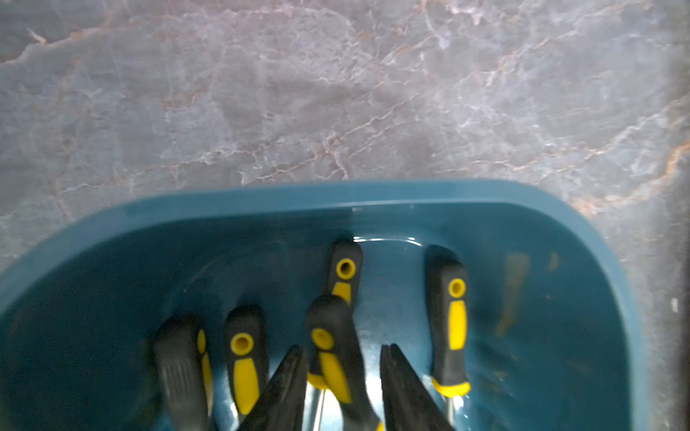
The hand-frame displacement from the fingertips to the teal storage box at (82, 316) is 6.4 cm left, 4.1 cm up and 2.0 cm back.
